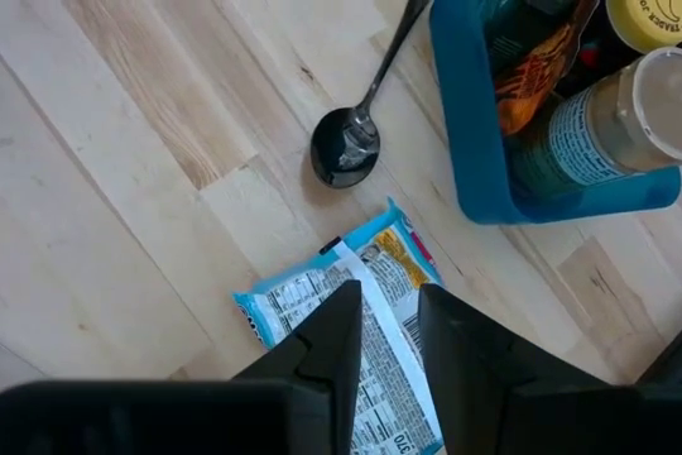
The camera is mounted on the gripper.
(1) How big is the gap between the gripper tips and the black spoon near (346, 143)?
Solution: 156 millimeters
